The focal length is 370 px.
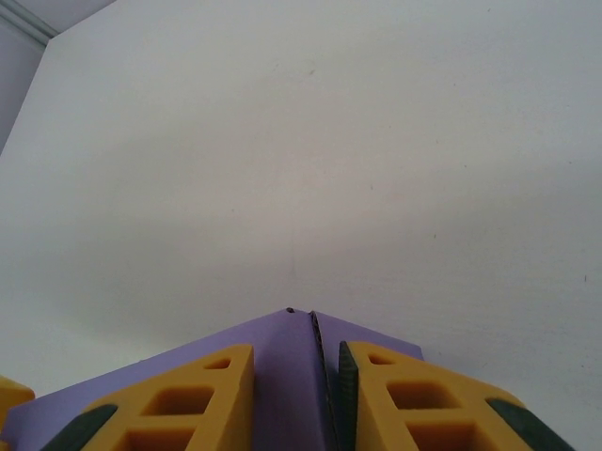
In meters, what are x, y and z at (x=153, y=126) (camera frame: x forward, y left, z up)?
(0.352, 0.143, 0.095)

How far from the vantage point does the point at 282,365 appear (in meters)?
0.090

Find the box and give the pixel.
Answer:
(287,329)

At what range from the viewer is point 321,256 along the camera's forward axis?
21.2cm

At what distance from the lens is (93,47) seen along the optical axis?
1.660 feet

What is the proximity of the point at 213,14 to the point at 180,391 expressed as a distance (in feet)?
1.282

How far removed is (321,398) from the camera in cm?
8.1

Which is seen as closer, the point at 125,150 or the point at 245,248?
the point at 245,248

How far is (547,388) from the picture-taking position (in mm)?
142

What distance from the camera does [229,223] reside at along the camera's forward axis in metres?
0.258

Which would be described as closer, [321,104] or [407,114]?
[407,114]

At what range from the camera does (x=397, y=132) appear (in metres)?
0.215

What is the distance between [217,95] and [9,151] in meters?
0.411

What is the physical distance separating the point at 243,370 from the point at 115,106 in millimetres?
419

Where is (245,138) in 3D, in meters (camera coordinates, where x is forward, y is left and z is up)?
(0.279, 0.043, 0.066)

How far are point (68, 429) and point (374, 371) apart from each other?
5.5 centimetres

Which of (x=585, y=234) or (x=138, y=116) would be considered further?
(x=138, y=116)

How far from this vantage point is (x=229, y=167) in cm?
27.7
